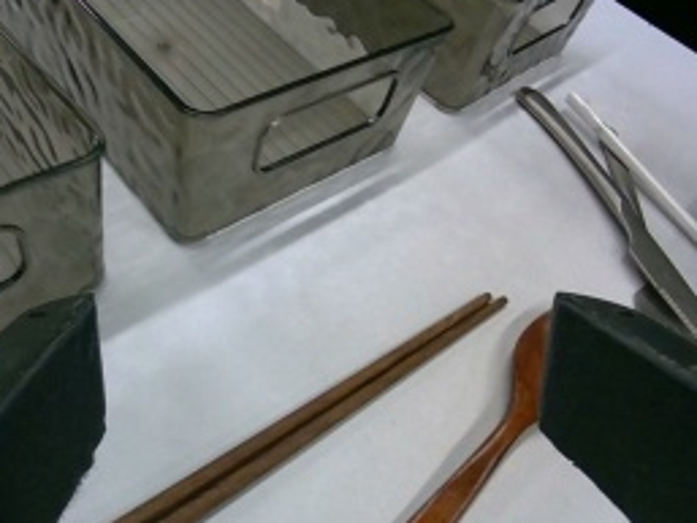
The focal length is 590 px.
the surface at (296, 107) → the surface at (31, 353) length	18.6 cm
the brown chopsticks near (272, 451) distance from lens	21.6 cm
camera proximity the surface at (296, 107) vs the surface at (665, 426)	the surface at (665, 426)
